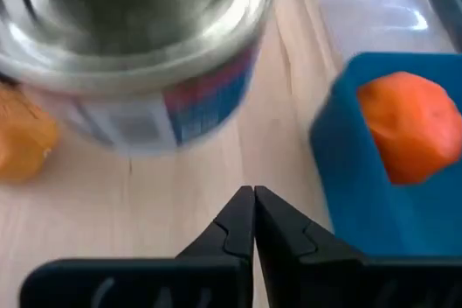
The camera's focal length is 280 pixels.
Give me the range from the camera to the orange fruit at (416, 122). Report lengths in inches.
around 6.0 inches

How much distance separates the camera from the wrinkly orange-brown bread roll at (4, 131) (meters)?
around 0.135 meters

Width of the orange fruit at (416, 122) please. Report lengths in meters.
around 0.050 meters

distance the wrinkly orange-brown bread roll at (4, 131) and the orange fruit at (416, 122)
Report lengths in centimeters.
around 21.0 centimeters

